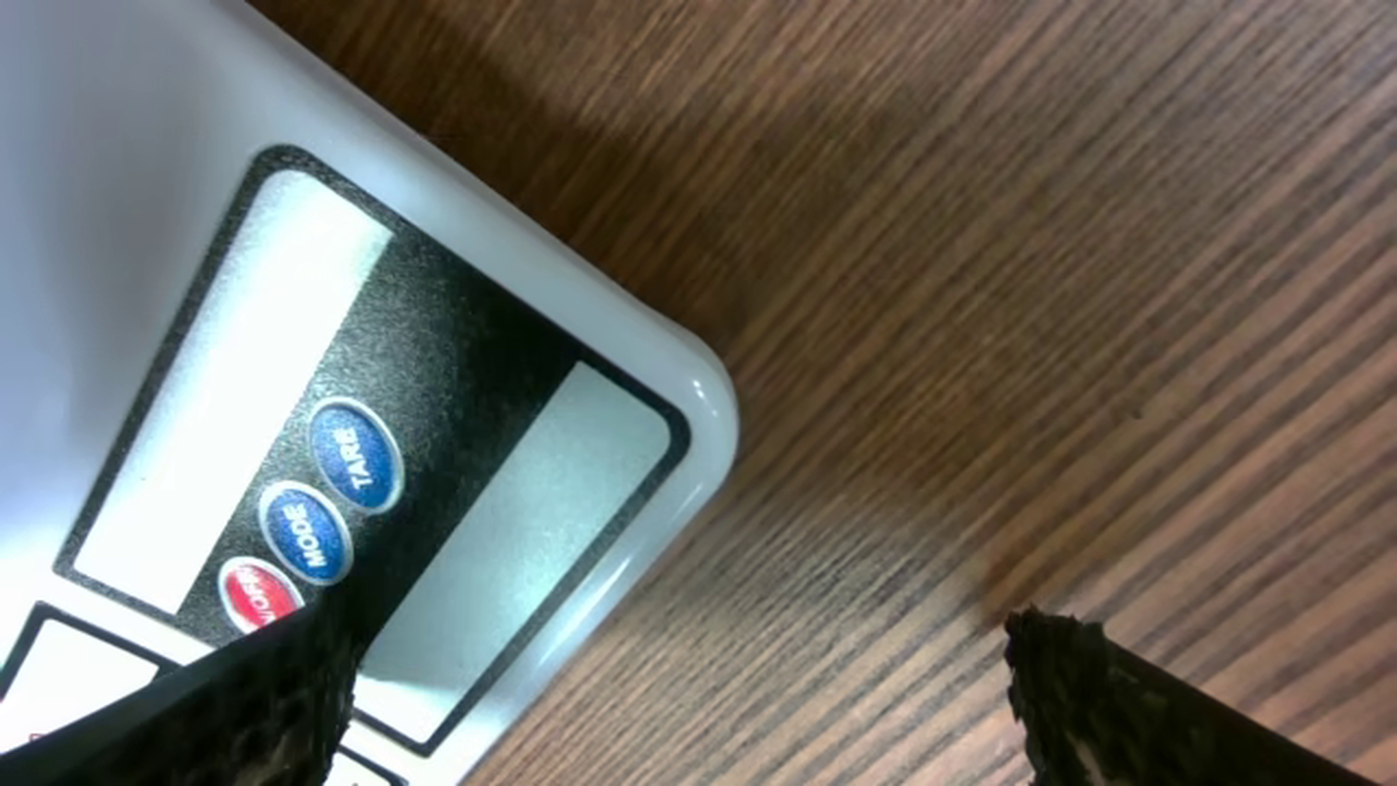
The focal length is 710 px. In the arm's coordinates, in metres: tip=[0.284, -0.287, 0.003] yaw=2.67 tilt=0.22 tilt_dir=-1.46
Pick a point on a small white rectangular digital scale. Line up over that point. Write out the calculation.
Small white rectangular digital scale: pixel (321, 359)
Spot straight below the gripper: (703, 596)
Gap right in the picture ≈ -0.041 m
Gap up in the picture ≈ 0.040 m
Picture right, in the arm's axes = (cos(yaw), sin(yaw)) = (cos(2.67), sin(2.67)) = (-0.891, 0.454)
Picture up, in the arm's axes = (-sin(yaw), cos(yaw)) = (-0.454, -0.891)
Move = gap right × picture right + gap up × picture up = -0.041 × (-0.891, 0.454) + 0.040 × (-0.454, -0.891) = (0.018, -0.054) m
Goal = tip + move = (0.284, -0.287) + (0.018, -0.054) = (0.302, -0.341) m
Length of the move = √(0.018² + (-0.054)²) = 0.057 m
Already lined up (within 0.02 m)? 0.057 ≥ 0.02, so no
